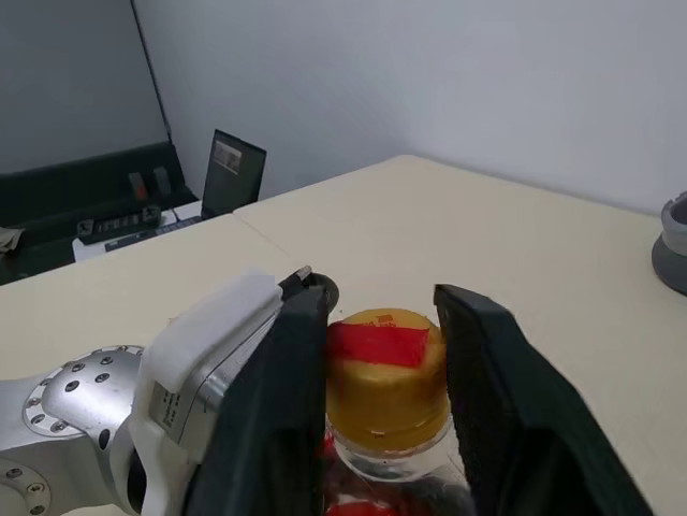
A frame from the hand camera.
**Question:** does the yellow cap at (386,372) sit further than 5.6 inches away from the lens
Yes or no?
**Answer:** No.

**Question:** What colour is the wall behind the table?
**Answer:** The wall is a pale greyish white.

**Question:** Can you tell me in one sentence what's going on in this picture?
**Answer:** A dark two-fingered gripper holds a clear container with a gold top above a pale table, with part of a robot arm at the left and an open laptop in the background.

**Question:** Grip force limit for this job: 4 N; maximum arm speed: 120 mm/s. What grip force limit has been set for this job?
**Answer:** 4 N

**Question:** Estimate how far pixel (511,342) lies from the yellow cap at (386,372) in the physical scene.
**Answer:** Around 1.0 inches, point to point.

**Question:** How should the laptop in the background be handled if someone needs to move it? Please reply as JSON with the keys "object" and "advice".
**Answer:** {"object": "laptop", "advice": "Close the lid gently, check for attached cables, then lift it from the base with both hands."}

